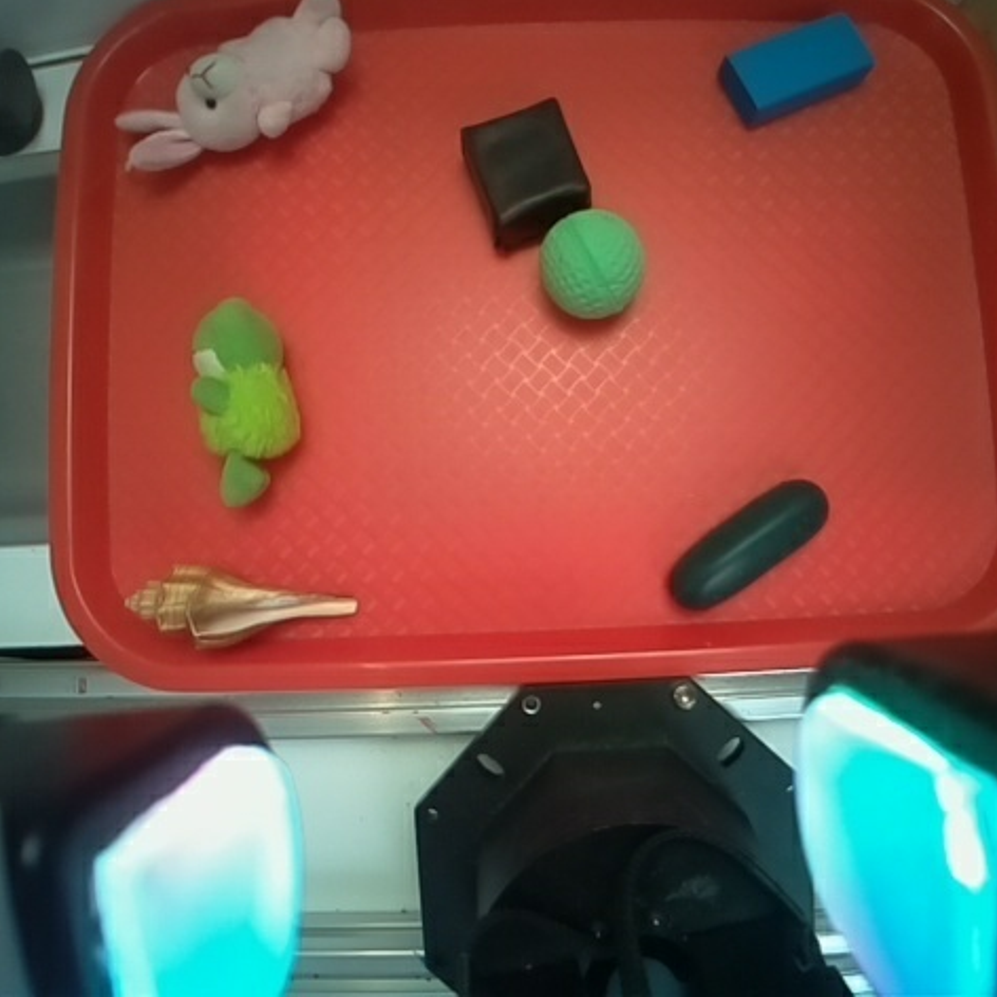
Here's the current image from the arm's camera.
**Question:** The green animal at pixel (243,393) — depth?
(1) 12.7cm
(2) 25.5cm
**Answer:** (2) 25.5cm

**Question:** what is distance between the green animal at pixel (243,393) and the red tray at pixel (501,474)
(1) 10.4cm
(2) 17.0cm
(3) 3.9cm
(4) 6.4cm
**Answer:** (1) 10.4cm

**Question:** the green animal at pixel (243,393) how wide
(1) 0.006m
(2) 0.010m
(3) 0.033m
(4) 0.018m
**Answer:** (3) 0.033m

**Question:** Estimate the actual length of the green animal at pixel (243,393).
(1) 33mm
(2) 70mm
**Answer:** (2) 70mm

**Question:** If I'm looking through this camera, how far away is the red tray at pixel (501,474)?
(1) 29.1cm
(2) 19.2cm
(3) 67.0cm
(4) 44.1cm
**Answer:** (1) 29.1cm

